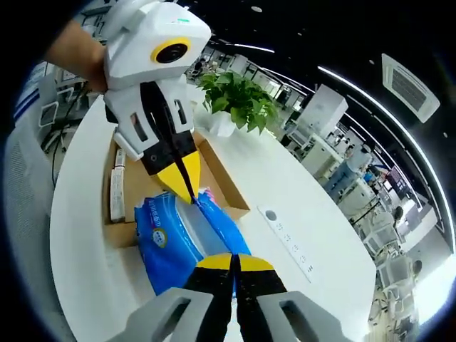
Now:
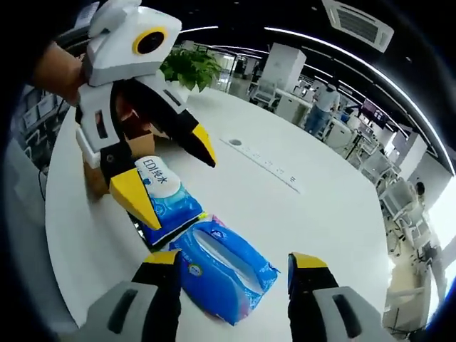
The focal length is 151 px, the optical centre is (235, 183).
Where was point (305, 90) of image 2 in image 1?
[338, 138]
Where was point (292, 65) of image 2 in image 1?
[333, 112]
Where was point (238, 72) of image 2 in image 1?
[279, 101]
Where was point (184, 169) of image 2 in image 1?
hidden
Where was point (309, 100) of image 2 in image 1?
[340, 152]
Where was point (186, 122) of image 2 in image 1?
moved
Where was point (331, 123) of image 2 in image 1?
[355, 183]
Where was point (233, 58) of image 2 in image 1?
[278, 86]
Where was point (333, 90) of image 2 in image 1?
[368, 151]
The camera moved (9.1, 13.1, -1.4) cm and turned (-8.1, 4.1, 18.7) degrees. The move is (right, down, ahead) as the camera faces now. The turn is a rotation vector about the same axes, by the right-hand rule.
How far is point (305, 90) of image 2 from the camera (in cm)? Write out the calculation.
Match in image 1: (338, 138)
Lens distortion: too large to triangulate
Estimated depth: about 400.7 cm
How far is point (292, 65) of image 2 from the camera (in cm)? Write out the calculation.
Match in image 1: (333, 112)
Lens distortion: too large to triangulate
Estimated depth: about 352.1 cm
